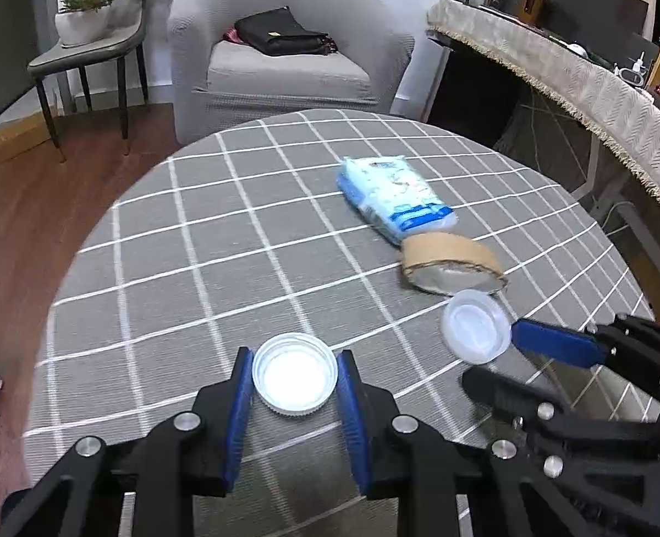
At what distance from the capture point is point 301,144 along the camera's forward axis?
25.3 centimetres

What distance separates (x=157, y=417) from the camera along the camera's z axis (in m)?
0.11

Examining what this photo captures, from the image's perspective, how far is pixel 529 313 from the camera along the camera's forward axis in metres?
0.19

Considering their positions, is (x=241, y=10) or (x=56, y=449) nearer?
(x=56, y=449)

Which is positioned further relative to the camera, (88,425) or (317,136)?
(317,136)

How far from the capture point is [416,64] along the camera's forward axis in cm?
139.8

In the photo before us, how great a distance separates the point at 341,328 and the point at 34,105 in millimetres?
2293

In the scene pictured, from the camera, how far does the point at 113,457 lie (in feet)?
0.20

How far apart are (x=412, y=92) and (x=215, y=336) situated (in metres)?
1.68

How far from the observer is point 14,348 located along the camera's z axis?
51.9 cm

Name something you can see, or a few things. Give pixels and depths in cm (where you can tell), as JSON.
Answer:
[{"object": "grey armchair", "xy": [286, 57], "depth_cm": 90.4}, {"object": "small white cap", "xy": [295, 380], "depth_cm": 12.4}, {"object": "grey checked tablecloth", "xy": [198, 261], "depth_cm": 16.4}, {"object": "cloth-covered sideboard", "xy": [589, 90]}]

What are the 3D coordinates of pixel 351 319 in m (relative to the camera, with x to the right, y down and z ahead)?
(0.010, 0.024, 0.161)

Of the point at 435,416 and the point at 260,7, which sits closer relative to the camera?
the point at 435,416

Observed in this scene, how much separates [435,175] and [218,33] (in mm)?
1103

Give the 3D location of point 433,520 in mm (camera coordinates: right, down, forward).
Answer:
(20, 45, 47)

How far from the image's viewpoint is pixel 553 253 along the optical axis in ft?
0.78

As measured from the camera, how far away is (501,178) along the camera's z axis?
0.30 metres

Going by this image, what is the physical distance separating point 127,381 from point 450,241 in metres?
0.17
